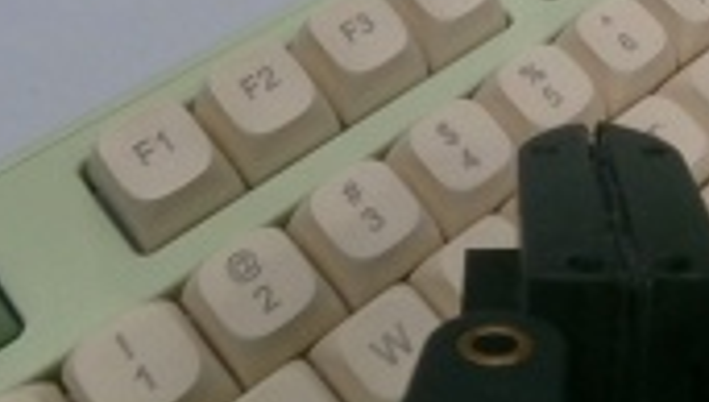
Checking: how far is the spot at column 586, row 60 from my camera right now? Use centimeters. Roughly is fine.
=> Maybe 15 centimeters.
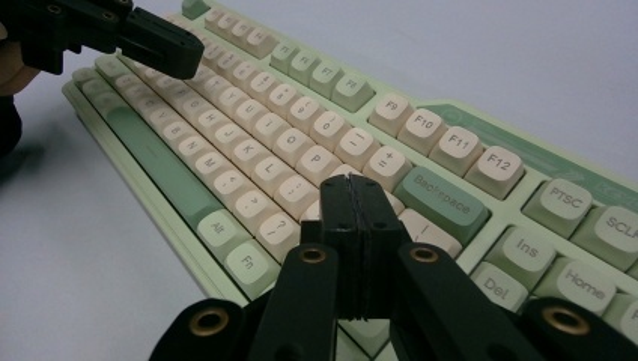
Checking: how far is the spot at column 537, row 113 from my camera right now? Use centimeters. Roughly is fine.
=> Maybe 20 centimeters.
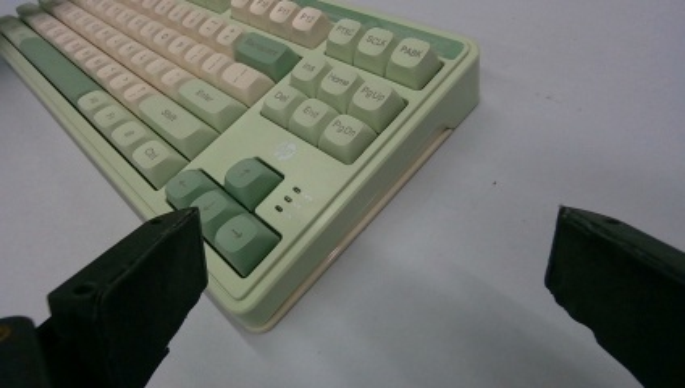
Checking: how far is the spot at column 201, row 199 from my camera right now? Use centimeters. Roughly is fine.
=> Maybe 13 centimeters.
